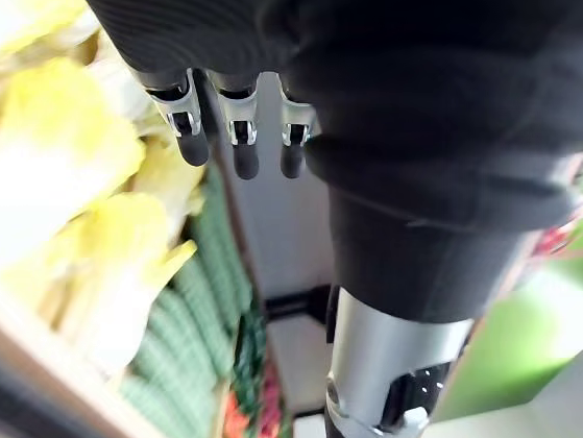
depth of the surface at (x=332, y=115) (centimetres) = 6.1
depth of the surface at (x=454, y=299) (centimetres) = 7.1
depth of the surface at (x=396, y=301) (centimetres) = 7.5
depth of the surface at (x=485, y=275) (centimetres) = 6.7
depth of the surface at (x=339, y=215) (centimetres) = 7.3
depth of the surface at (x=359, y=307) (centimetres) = 8.2
